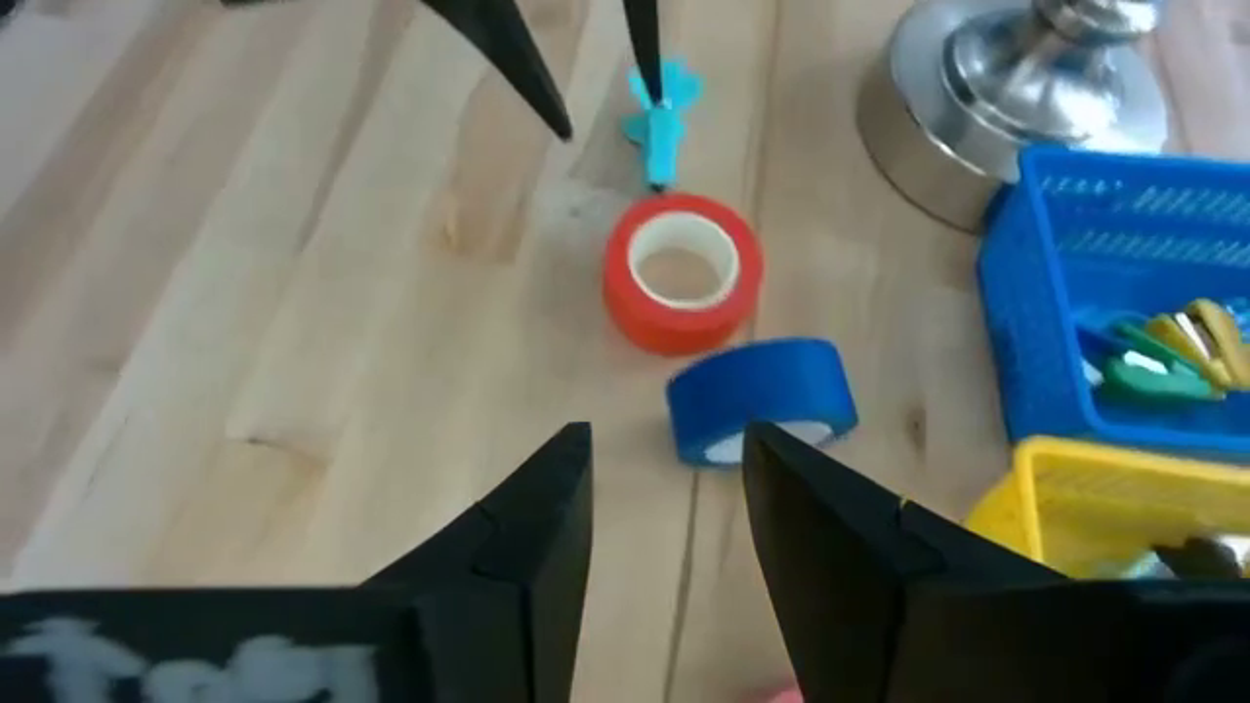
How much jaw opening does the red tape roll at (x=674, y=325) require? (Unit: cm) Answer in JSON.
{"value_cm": 6.0}

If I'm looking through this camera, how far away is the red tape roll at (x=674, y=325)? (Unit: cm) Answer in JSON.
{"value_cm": 23.6}

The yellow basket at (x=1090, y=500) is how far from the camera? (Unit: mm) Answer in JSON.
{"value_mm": 213}

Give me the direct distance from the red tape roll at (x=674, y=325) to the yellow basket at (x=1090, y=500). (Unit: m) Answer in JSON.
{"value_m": 0.153}

